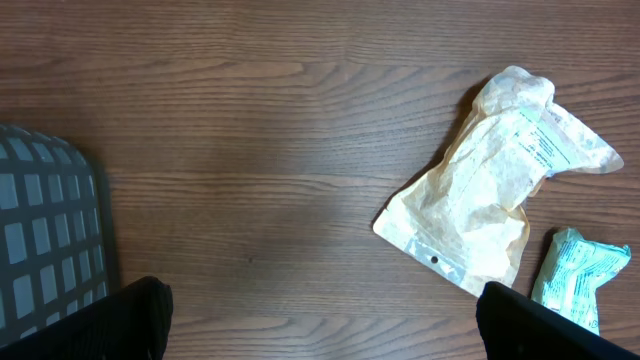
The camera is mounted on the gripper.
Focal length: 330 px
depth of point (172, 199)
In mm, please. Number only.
360
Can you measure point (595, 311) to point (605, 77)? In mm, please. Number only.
261
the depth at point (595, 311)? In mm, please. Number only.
348
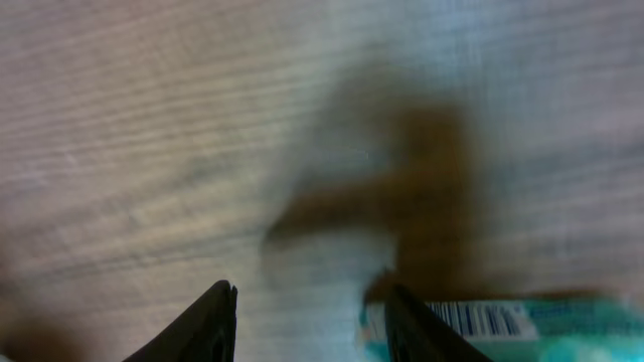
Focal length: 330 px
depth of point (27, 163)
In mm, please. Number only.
142
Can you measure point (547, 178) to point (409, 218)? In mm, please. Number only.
40
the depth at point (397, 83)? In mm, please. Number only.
97
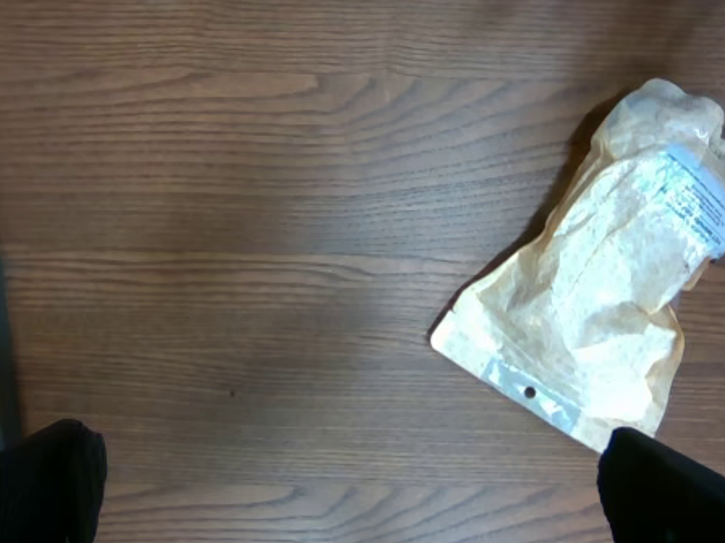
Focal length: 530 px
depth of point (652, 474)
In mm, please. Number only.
82
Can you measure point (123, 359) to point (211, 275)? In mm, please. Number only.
84
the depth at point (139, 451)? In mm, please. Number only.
360
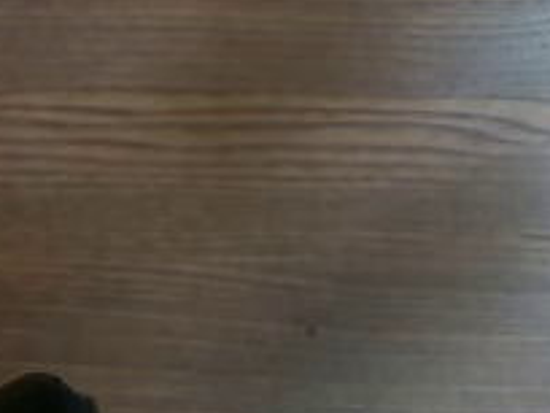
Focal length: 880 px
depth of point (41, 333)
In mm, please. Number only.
404
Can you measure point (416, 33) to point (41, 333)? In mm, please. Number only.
198
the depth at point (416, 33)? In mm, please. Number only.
352
